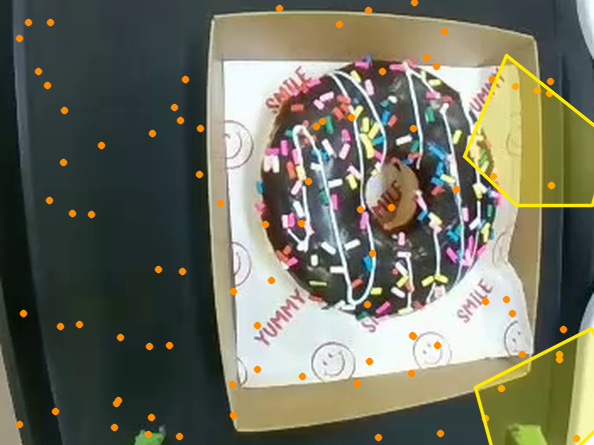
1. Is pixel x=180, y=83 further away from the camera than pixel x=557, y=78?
nope
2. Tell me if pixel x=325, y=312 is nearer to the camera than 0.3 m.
yep
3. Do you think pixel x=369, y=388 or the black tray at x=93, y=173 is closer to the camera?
the black tray at x=93, y=173
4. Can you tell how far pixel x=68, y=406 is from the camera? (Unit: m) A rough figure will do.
approximately 0.20 m
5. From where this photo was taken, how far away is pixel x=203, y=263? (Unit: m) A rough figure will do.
approximately 0.20 m
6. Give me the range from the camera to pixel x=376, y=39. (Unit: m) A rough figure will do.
approximately 0.21 m
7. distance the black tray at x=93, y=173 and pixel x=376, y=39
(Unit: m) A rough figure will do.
approximately 0.10 m
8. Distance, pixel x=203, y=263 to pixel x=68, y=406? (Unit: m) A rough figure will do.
approximately 0.07 m
